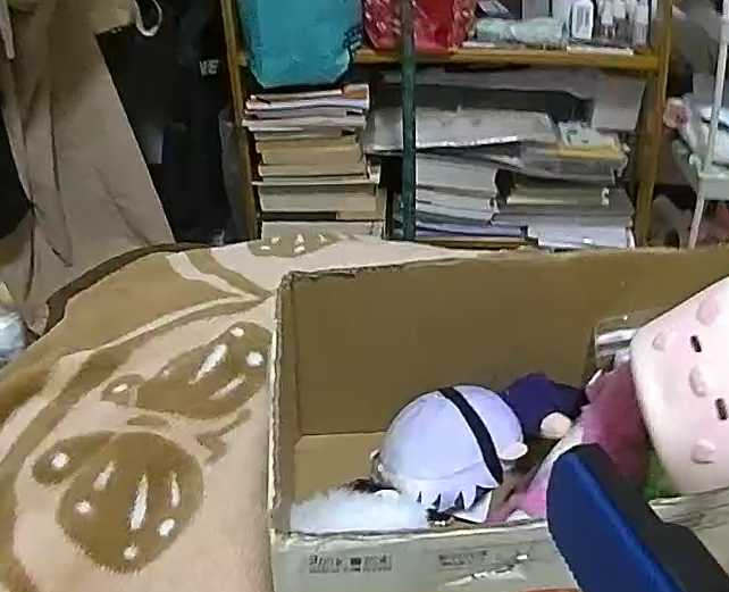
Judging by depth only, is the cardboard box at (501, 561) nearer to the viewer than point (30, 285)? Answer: Yes.
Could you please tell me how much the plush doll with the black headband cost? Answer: Sorry, the photo can't tell.
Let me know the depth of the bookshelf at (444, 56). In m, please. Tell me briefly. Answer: I'd say 1.012 m.
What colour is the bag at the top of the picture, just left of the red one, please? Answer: That bag is teal.
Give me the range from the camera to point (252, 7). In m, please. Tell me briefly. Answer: 0.954 m or so.
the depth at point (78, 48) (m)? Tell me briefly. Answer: It's about 0.930 m away.
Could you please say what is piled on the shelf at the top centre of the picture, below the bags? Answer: Stacks of books and papers.
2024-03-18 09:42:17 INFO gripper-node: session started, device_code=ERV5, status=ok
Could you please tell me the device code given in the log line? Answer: The device code in the log line is ERV5.
